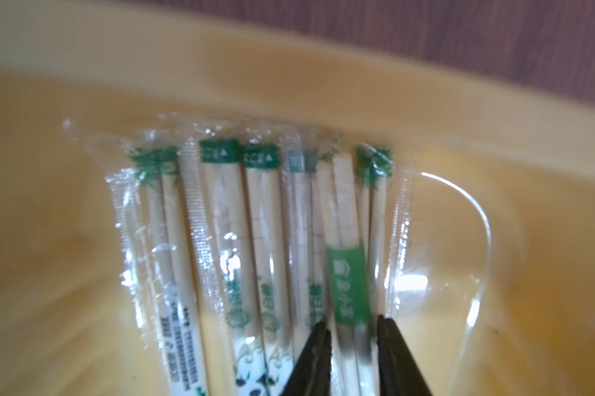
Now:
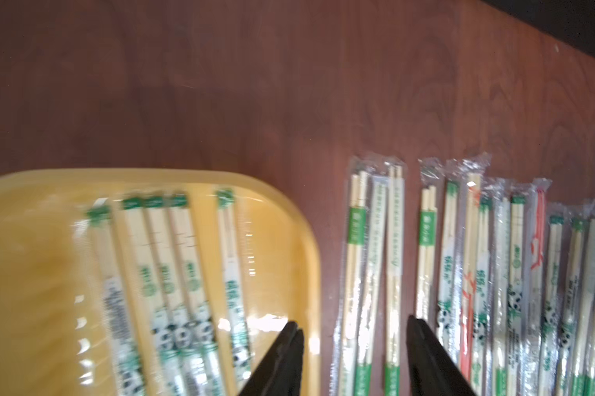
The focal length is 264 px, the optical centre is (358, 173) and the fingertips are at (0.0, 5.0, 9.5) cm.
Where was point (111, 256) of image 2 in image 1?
[176, 248]
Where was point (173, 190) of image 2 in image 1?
[299, 136]
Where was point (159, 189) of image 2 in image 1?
[277, 130]
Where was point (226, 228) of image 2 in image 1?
[371, 229]
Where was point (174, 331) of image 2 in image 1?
[269, 388]
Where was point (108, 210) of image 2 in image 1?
[174, 156]
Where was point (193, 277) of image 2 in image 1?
[314, 309]
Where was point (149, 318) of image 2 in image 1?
[233, 361]
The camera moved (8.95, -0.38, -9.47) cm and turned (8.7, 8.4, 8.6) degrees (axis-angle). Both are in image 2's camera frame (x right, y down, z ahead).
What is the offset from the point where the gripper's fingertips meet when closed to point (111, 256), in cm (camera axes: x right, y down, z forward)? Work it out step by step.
In image 1: (176, 248)
Lens distortion: small
Without the rotation = (176, 248) rotated by (-8.7, -8.4, -8.6) degrees = (116, 343)
Disparity in y = 343 - 256 = 87 px
Pixels from centre = 343 - 173 = 170 px
Depth = (focal length * move down - pixels from centre * move ahead) / disparity = (264 * (-0.38) - 170 * (-9.47)) / 87 = (-100.32 - (-1609.9)) / 87 = 1509.58 / 87 = 17.4 cm
Right of the camera ~ -16.4 cm
Down from the camera ~ 5.1 cm
Offset = (right, down, depth) - fingertips = (-16.4, 5.1, 17.4) - (0.0, 5.0, 9.5) = (-16.4, 0.1, 7.9) cm
Between the fingers? no
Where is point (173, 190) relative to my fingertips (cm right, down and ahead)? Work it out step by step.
In image 1: (299, 136)
Lens distortion: small
Without the rotation = (299, 136) rotated by (-8.7, -8.4, -8.6) degrees = (255, 188)
Disparity in x = 255 - 173 = 82 px
Pixels from centre = 255 - 358 = -103 px
Depth = (focal length * move right - pixels from centre * move ahead) / disparity = (264 * 8.95 - (-103) * (-9.47)) / 82 = (2362.8 - 975.41) / 82 = 1387.39 / 82 = 16.9 cm
Right of the camera = (x - centre x) * depth / focal length = (173 - 358) * 16.9 / 264 = -11.8 cm
Down from the camera = (y - centre y) * depth / focal length = (190 - 173) * 16.9 / 264 = 1.1 cm
Offset = (right, down, depth) - fingertips = (-11.8, 1.1, 16.9) - (0.0, 5.0, 9.5) = (-11.8, -3.9, 7.4) cm
Between the fingers? no
